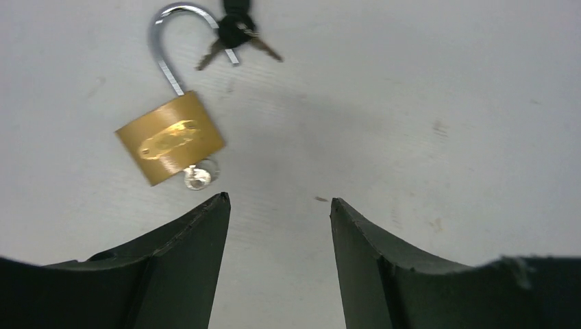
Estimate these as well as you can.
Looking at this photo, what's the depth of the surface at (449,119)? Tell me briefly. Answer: Along the camera's viewing axis, the surface at (449,119) is 27.6 centimeters out.
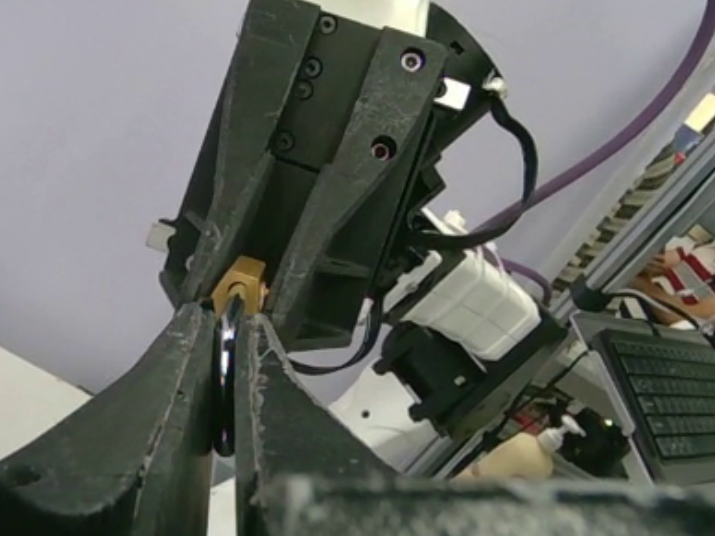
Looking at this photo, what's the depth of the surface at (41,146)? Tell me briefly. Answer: Along the camera's viewing axis, the surface at (41,146) is 78.9 centimeters out.
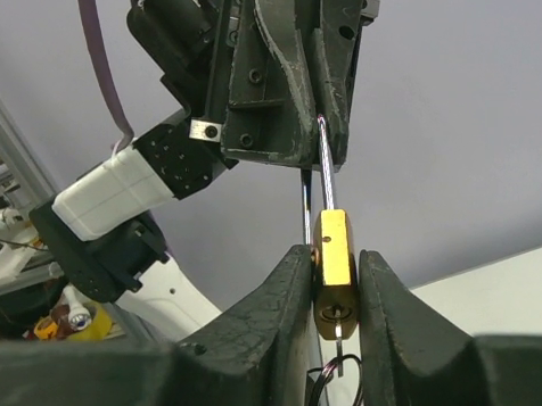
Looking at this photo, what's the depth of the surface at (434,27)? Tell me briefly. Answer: Along the camera's viewing axis, the surface at (434,27) is 67.3 centimeters out.
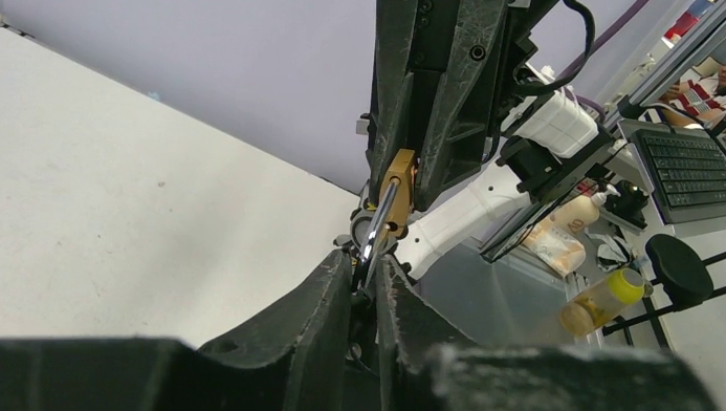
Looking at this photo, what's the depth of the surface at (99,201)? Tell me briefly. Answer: Along the camera's viewing axis, the surface at (99,201) is 65.9 centimeters out.
